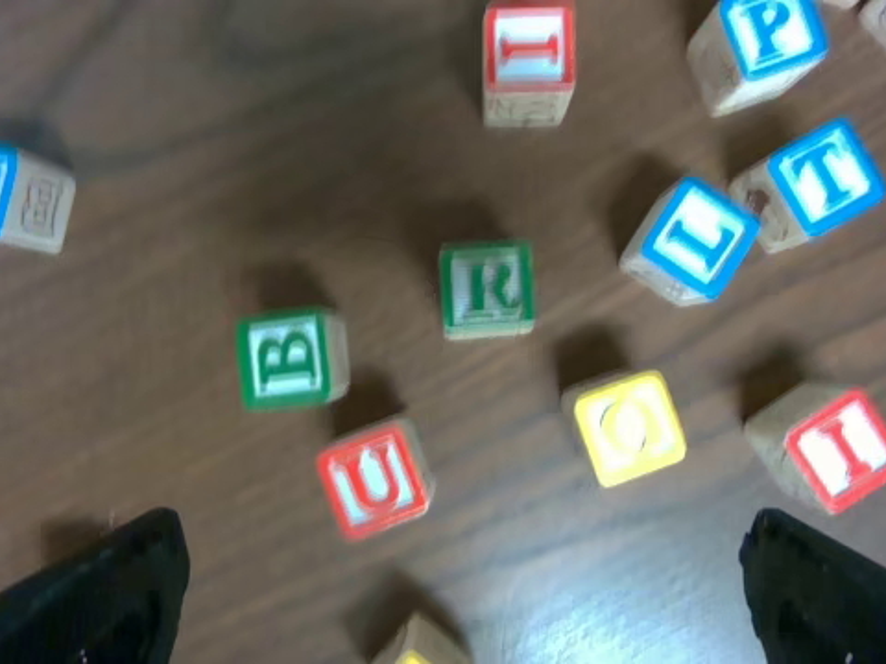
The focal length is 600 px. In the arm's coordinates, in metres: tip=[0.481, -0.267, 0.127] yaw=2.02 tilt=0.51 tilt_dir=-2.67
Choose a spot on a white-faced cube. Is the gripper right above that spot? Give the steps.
White-faced cube: at (759, 43)
Going straight down, the gripper lands at: (459, 442)
Error right in the picture ≈ 0.097 m
Error up in the picture ≈ 0.135 m
Picture right, in the arm's axes = (cos(yaw), sin(yaw)) = (cos(2.02), sin(2.02)) = (-0.434, 0.901)
Picture up, in the arm's axes = (-sin(yaw), cos(yaw)) = (-0.901, -0.434)
Move = error right × picture right + error up × picture up = 0.097 × (-0.434, 0.901) + 0.135 × (-0.901, -0.434) = (-0.164, 0.029) m
Target = tip + move = (0.481, -0.267) + (-0.164, 0.029) = (0.317, -0.238) m
Length of the move = √((-0.164)² + 0.029²) = 0.167 m
Lined up (within 0.02 m)? 0.167 ≥ 0.02, so no
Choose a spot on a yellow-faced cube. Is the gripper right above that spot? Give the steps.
Yellow-faced cube: at (621, 406)
Going straight down, the gripper lands at: (459, 442)
Error right in the picture ≈ 0.052 m
Error up in the picture ≈ 0.016 m
Picture right, in the arm's axes = (cos(yaw), sin(yaw)) = (cos(2.02), sin(2.02)) = (-0.434, 0.901)
Picture up, in the arm's axes = (-sin(yaw), cos(yaw)) = (-0.901, -0.434)
Move = error right × picture right + error up × picture up = 0.052 × (-0.434, 0.901) + 0.016 × (-0.901, -0.434) = (-0.037, 0.040) m
Target = tip + move = (0.481, -0.267) + (-0.037, 0.040) = (0.444, -0.227) m
Length of the move = √((-0.037)² + 0.040²) = 0.054 m
Lined up (within 0.02 m)? 0.054 ≥ 0.02, so no
